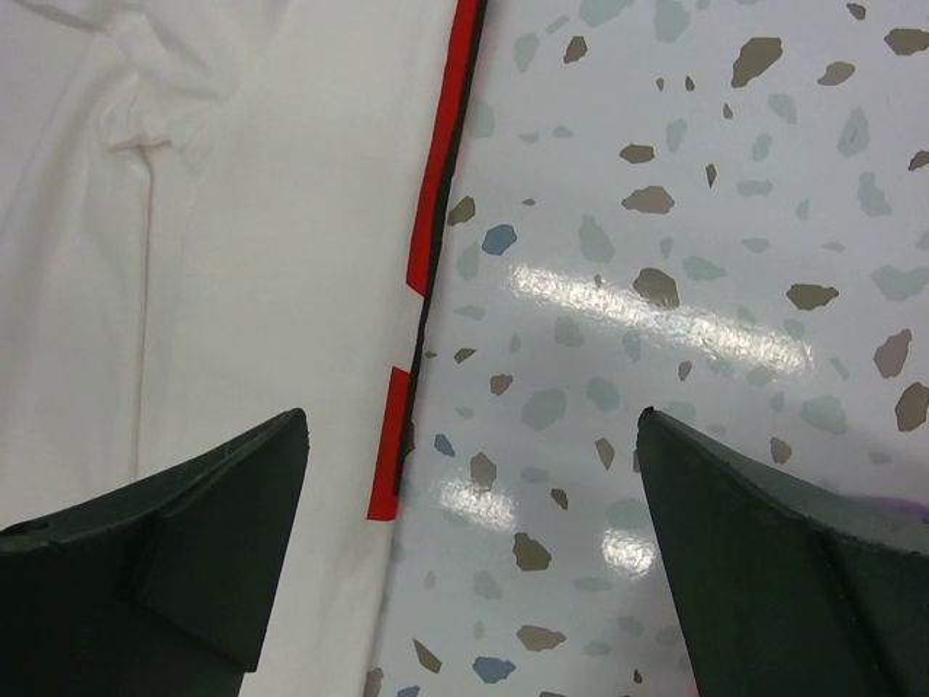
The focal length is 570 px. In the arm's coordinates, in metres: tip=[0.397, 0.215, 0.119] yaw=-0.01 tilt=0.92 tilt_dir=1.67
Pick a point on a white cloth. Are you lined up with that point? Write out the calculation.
White cloth: at (211, 173)
Going straight down, the gripper lands at: (507, 405)
Gap right in the image ≈ -0.139 m
Gap up in the image ≈ 0.109 m
Image right, in the arm's axes = (cos(yaw), sin(yaw)) = (cos(-0.01), sin(-0.01)) = (1.000, -0.010)
Image up, in the arm's axes = (-sin(yaw), cos(yaw)) = (0.010, 1.000)
Move = gap right · image right + gap up · image up = -0.139 · (1.000, -0.010) + 0.109 · (0.010, 1.000) = (-0.138, 0.110) m
New position = tip + move = (0.397, 0.215) + (-0.138, 0.110) = (0.259, 0.325) m
Length of the move = √((-0.138)² + 0.110²) = 0.176 m
Lined up (within 0.02 m)? 0.176 ≥ 0.02, so no
